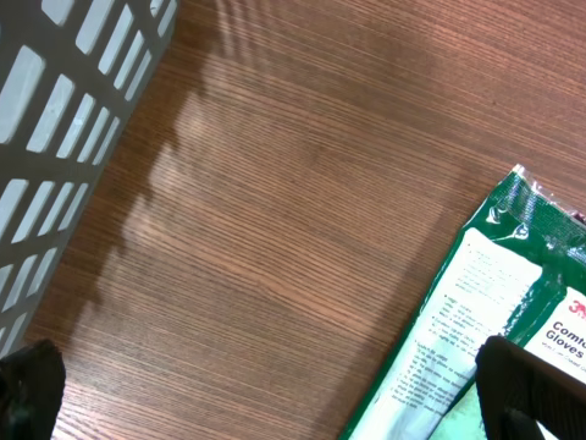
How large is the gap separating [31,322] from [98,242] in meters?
0.07

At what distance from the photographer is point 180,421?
0.25 meters

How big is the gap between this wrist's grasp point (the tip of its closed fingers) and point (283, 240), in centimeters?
15.9

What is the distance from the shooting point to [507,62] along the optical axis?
0.864 feet

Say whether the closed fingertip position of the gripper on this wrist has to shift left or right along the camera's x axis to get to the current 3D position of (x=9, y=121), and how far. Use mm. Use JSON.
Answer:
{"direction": "left", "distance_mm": 83}

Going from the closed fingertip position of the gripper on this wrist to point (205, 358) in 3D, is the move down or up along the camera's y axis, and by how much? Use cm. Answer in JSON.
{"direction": "down", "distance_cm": 5.4}

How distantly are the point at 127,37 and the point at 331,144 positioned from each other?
0.13 metres

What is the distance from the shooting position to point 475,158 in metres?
0.26

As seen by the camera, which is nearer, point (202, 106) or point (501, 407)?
point (501, 407)

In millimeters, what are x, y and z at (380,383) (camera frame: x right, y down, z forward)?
(55, 103, 252)

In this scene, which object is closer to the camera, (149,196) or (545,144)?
(149,196)

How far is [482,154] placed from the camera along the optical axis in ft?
0.86

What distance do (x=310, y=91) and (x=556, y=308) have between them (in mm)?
205

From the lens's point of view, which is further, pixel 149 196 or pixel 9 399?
pixel 149 196

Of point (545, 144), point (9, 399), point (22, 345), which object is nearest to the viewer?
point (9, 399)

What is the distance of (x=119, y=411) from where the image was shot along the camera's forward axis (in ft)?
0.81

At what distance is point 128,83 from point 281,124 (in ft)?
0.30

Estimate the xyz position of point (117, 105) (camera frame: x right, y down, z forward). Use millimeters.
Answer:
(-95, -62, 209)

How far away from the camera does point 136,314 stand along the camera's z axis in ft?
0.81

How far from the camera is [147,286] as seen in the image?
246 millimetres

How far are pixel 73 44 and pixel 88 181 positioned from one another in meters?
0.10

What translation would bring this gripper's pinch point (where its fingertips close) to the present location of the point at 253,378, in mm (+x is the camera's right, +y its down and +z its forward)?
(-20, 67, 158)

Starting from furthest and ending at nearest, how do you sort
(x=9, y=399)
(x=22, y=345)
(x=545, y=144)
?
(x=545, y=144) > (x=22, y=345) > (x=9, y=399)

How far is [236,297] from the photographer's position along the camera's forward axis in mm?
251

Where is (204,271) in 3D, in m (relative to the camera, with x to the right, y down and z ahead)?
(-0.056, 0.033, 0.249)

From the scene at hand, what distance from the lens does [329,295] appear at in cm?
25.6

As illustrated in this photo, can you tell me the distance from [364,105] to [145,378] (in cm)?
22.3
